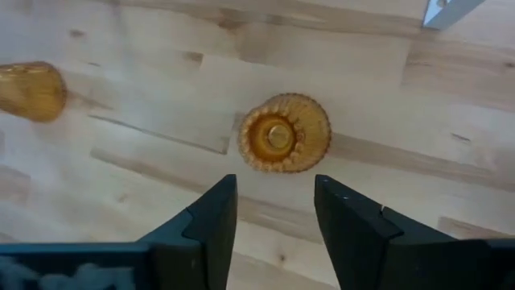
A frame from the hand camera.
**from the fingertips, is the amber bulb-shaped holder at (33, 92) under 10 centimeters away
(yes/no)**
No.

